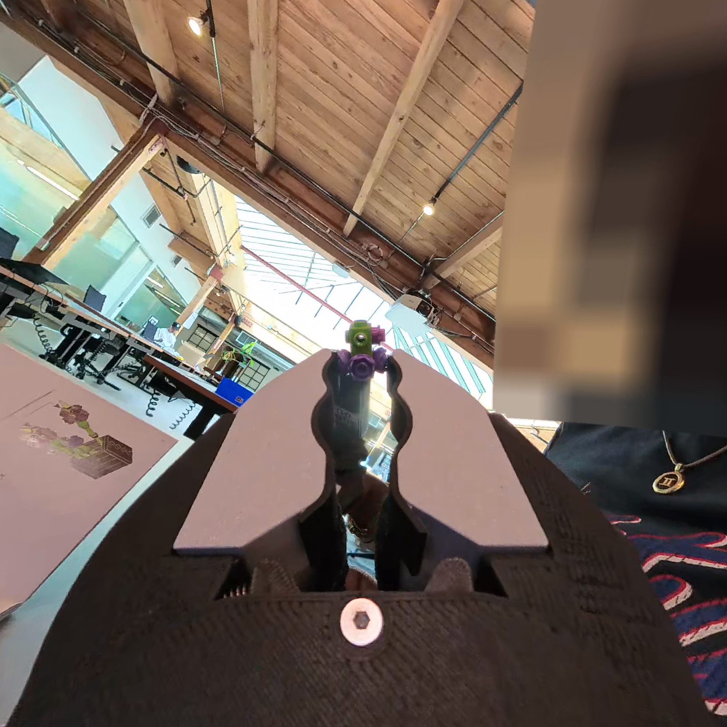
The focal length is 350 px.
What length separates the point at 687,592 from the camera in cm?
15.2

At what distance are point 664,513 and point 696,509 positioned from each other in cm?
1.7

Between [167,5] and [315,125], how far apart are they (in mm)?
1614

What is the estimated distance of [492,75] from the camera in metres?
2.454

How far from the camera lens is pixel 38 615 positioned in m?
0.149

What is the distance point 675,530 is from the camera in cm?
17.9

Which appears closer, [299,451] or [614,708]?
[614,708]

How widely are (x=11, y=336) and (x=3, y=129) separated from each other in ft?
8.047

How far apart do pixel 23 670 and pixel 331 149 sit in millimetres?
4373

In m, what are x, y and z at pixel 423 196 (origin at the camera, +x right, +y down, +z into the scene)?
(0.618, -1.680, 3.681)

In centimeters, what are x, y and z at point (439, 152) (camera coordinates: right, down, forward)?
(66.2, -182.2, 317.0)

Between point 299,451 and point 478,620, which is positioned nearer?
point 478,620

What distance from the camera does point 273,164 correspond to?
4452mm

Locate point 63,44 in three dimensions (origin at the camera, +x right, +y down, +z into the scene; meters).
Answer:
(-3.168, -3.342, 3.910)

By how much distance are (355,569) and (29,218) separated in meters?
6.014

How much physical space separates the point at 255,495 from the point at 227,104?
517.6 cm

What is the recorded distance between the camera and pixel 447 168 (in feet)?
10.653

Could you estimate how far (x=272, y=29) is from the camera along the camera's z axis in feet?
9.709

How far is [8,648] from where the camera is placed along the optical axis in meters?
0.129

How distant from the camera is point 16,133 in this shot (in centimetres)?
421.5
